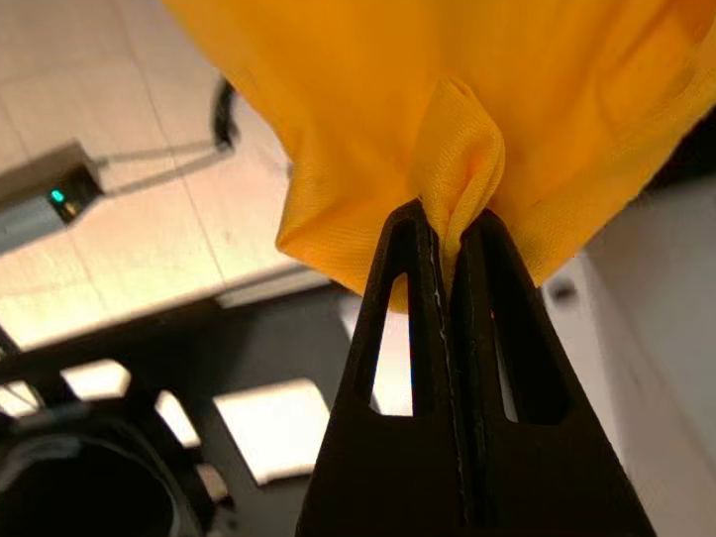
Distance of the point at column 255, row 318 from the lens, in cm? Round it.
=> 31 cm
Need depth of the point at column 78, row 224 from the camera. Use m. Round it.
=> 1.06 m
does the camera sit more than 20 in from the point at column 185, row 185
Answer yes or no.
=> yes
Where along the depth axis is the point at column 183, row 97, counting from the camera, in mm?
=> 939 mm
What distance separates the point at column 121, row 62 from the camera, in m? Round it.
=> 0.90 m
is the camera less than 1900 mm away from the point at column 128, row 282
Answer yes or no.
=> yes
